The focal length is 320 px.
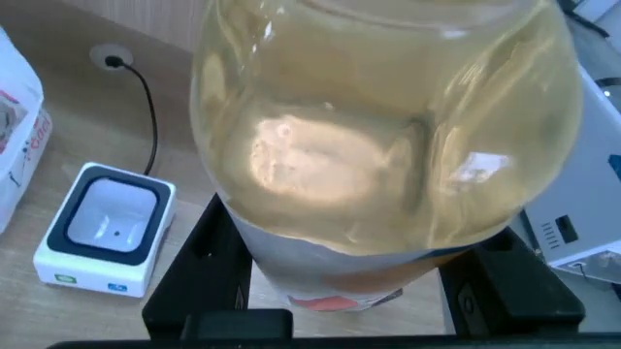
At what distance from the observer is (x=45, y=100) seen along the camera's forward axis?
41.3 centimetres

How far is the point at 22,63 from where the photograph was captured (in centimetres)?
32.7
